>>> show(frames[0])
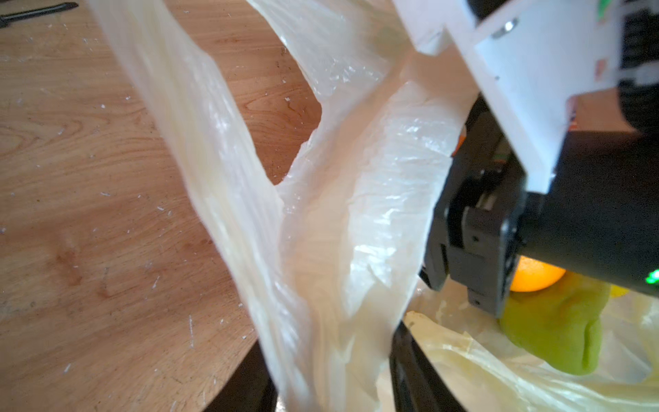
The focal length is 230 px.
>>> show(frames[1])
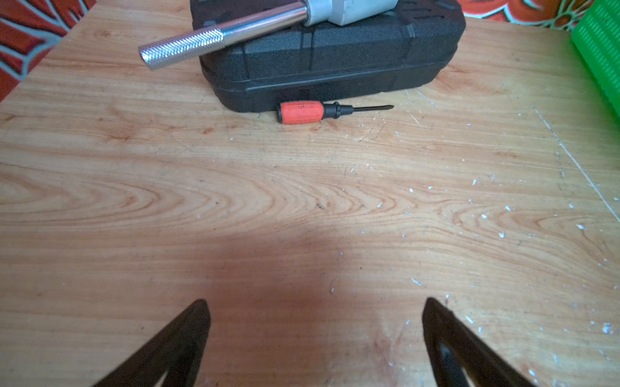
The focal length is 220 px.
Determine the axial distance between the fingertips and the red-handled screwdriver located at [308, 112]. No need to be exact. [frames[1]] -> Approx. 6 inches.
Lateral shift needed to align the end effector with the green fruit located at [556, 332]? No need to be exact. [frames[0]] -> Best guess: 6 inches right.
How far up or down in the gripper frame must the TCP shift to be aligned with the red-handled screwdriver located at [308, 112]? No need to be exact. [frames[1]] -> Shift 2 inches up to line up.
